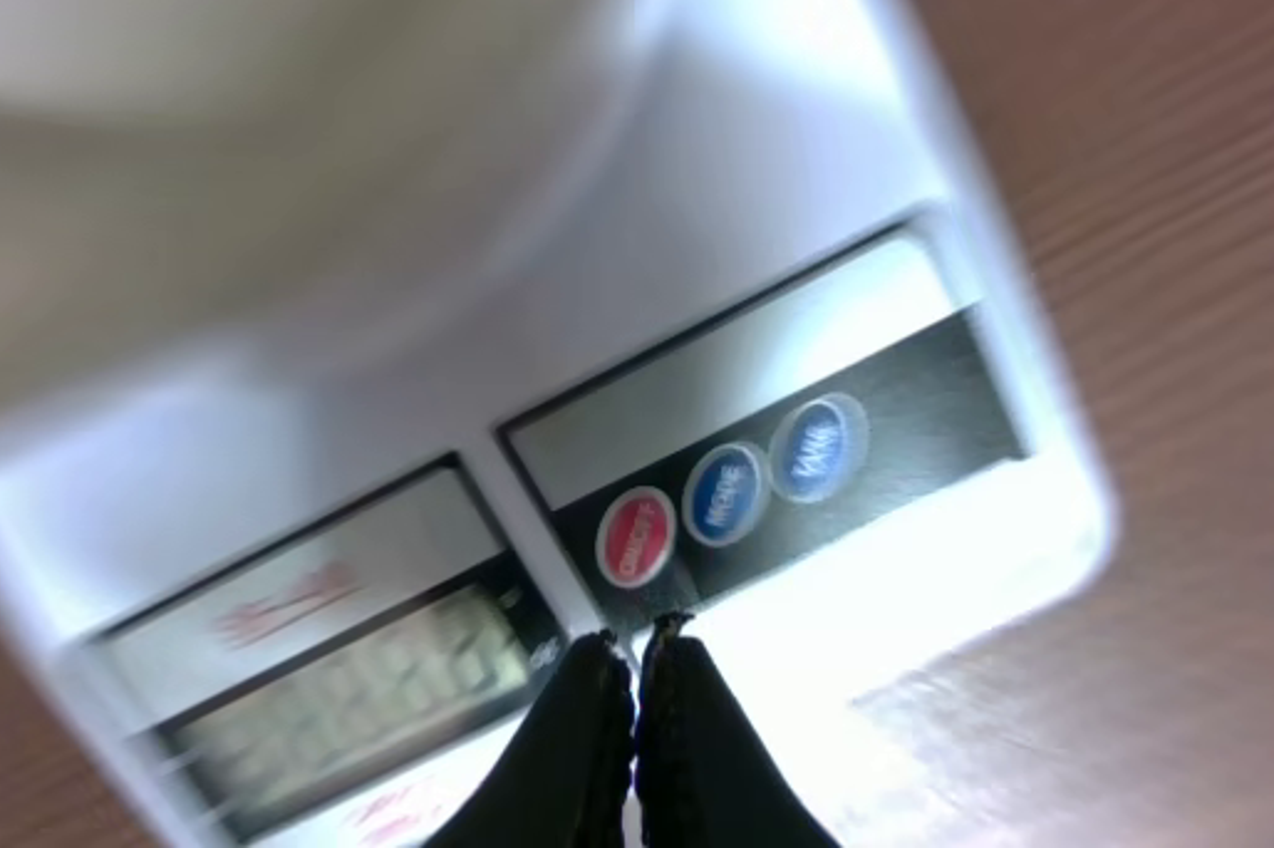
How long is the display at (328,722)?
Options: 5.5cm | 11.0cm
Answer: 5.5cm
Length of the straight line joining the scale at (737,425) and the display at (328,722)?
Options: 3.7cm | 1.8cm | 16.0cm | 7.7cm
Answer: 7.7cm
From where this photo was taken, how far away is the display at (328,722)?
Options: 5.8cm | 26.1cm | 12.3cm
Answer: 12.3cm
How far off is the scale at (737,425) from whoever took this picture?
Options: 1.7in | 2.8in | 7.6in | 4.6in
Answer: 4.6in
